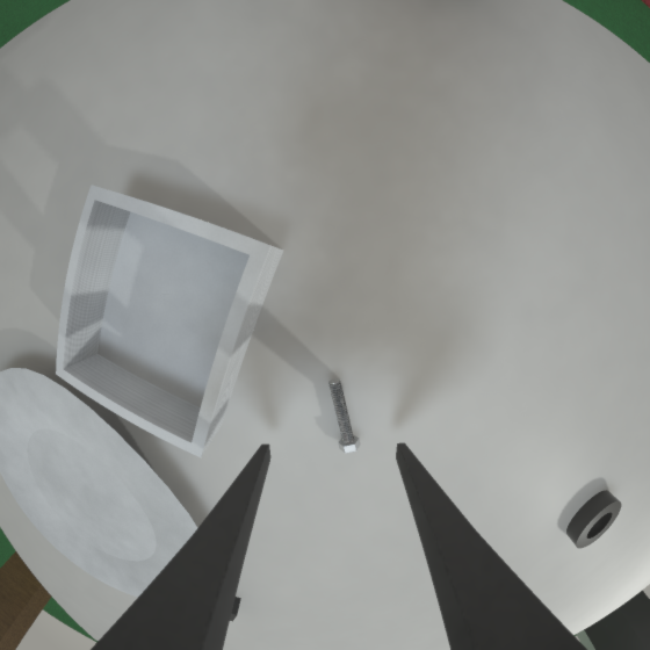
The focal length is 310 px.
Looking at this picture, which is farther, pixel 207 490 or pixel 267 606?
pixel 267 606

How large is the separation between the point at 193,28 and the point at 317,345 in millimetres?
198

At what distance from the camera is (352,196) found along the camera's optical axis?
0.128 meters

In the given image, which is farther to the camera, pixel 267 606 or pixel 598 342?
pixel 267 606

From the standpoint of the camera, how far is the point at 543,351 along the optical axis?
0.464 ft

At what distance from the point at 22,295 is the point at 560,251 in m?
0.335

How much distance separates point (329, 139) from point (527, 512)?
0.275 metres

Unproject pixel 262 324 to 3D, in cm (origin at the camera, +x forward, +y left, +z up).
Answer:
(13.9, 2.9, 0.0)

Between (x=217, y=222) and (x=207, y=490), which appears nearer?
(x=217, y=222)

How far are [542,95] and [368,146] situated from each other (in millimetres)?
122

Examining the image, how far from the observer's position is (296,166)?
0.125 m

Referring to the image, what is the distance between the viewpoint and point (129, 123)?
11.8cm

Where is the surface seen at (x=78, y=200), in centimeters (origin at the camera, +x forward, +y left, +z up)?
(12.6, 14.2, 7.2)

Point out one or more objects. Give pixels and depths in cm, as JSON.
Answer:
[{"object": "bolt", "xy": [342, 417], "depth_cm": 14.0}, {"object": "tray", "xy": [159, 315], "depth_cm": 13.5}, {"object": "plate", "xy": [86, 484], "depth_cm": 15.9}]

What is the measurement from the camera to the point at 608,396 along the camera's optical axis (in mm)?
148

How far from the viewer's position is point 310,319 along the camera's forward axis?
0.139 m

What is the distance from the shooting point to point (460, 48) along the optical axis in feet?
0.358

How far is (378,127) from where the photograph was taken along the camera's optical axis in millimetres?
121
